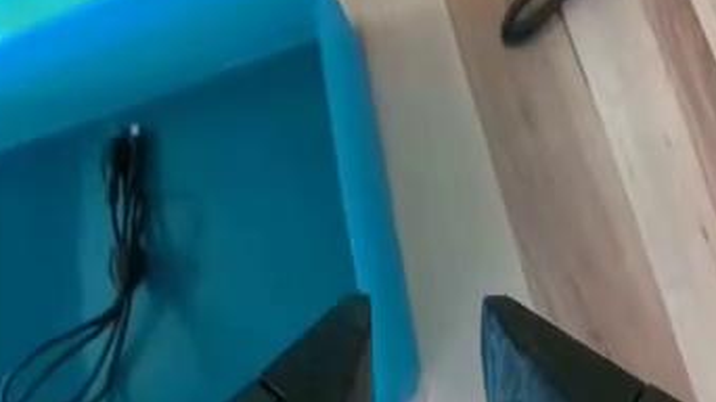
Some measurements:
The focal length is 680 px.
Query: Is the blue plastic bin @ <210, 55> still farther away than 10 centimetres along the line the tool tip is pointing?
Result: Yes
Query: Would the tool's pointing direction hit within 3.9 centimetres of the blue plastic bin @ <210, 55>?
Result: No
